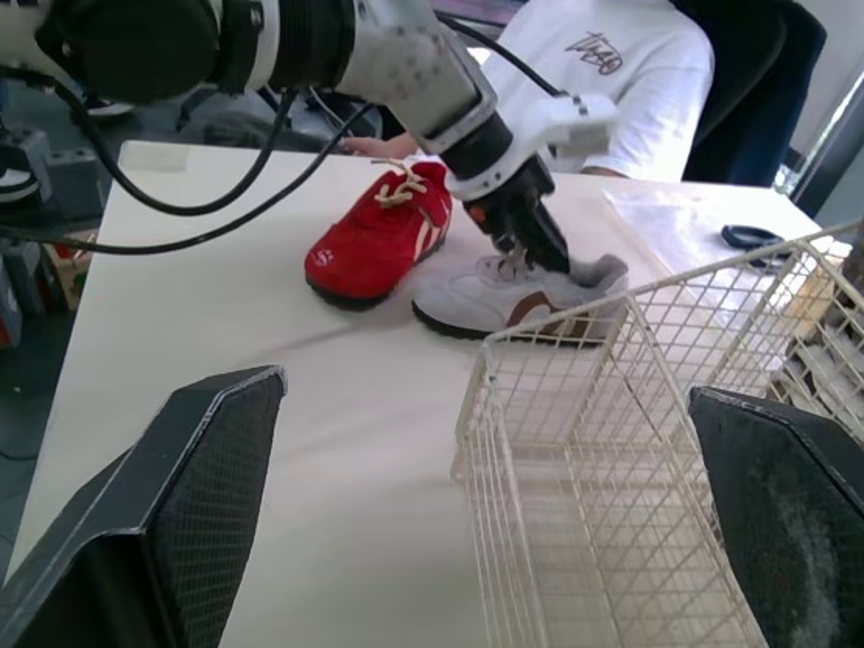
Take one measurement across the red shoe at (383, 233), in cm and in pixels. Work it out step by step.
Physical span ≈ 6.6 cm
Edges: (355, 205), (415, 264)
Span in the image = sqrt((415 - 355)^2 + (264 - 205)^2) = 84 px
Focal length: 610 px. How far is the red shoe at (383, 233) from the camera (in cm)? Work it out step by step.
Depth = focal length * physical span / span in the image = 610 * 6.6 / 84 = 47.9 cm
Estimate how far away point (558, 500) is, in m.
0.354
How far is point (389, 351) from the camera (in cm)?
43.2
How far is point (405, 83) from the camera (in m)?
0.344
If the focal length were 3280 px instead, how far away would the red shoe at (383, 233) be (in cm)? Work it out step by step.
Depth = focal length * physical span / span in the image = 3280 * 6.6 / 84 = 257.7 cm
